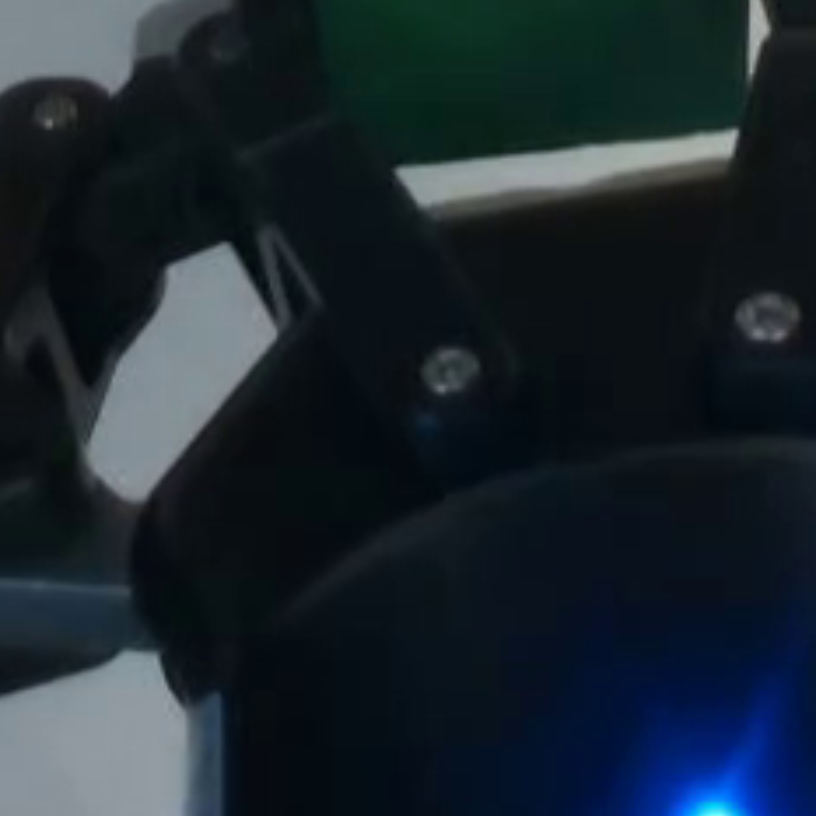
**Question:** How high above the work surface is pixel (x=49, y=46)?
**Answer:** 0.000 m

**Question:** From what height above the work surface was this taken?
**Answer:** 0.371 m

